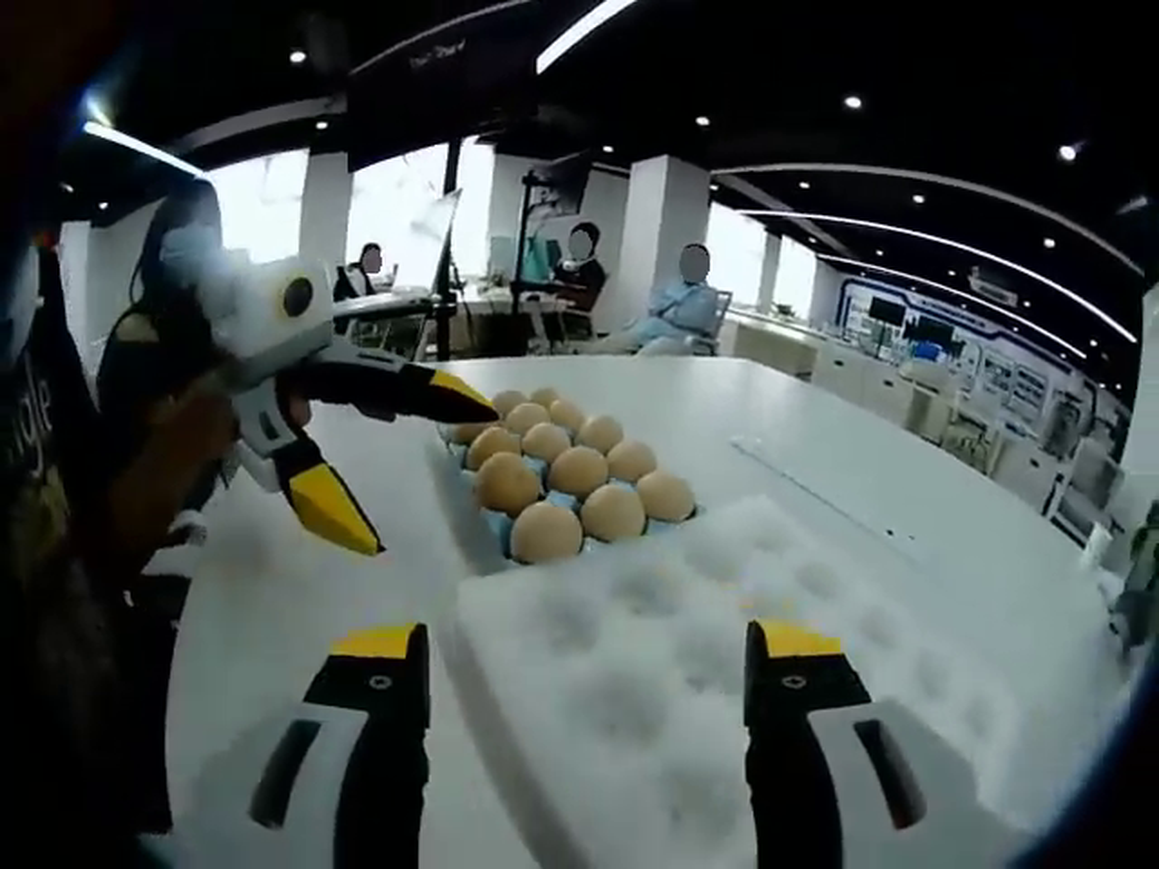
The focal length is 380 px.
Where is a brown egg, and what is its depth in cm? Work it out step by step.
Position in the image: (613, 511)
Edges: (607, 485), (617, 538)
Size in the image = √((617 − 607)² + (538 − 485)²) = 54 px
Physical size ≈ 3.4 cm
Distance from the camera = focal length × physical size ÷ size in the image = 380 × 3.4 ÷ 54 = 23.9 cm
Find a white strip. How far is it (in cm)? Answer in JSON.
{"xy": [794, 216], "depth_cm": 470.4}
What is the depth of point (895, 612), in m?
0.167
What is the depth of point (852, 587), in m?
0.192
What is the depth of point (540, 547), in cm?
20.3
